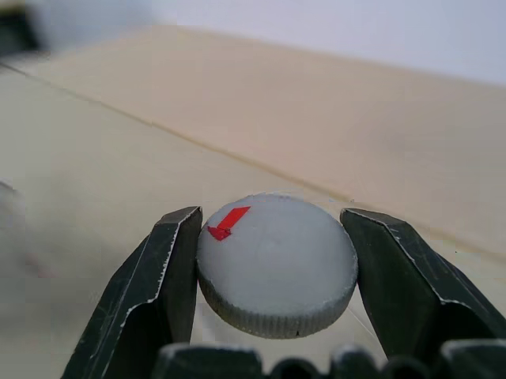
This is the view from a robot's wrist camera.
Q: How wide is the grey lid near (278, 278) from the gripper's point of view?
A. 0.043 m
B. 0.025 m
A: A
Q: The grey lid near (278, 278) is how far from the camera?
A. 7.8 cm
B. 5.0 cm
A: A
